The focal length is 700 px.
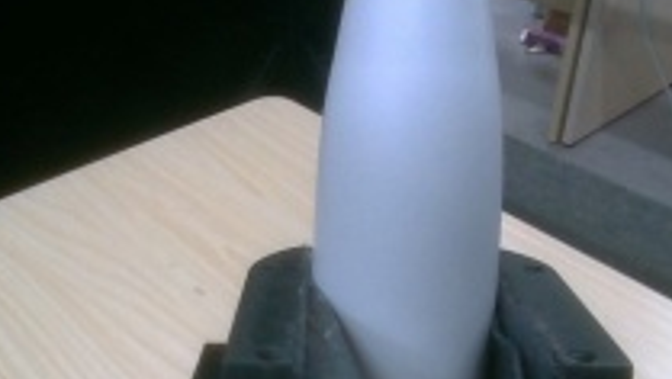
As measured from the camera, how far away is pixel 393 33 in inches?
3.34

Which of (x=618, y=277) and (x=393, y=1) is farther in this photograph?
(x=618, y=277)

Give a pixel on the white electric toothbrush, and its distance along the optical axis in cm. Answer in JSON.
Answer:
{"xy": [406, 258], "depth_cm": 8.6}

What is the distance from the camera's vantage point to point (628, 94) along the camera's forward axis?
2.076 meters

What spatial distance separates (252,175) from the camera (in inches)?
21.56

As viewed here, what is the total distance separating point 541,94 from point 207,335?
198.4 centimetres

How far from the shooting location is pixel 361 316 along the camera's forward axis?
88 millimetres

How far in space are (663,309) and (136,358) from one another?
0.316m

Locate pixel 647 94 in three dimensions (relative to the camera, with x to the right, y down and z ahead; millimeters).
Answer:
(942, -282, 2152)

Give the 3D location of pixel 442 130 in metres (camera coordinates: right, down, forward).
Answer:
(0.013, -0.007, 0.085)

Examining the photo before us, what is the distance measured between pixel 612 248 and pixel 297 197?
1285 millimetres

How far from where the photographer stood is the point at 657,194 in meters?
1.778

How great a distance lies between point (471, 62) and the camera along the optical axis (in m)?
0.086

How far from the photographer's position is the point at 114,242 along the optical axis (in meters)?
0.477

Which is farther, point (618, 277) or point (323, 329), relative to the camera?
point (618, 277)

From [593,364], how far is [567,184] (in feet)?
6.036

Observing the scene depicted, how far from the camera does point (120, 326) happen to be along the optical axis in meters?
0.410

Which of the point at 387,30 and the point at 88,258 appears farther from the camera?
the point at 88,258
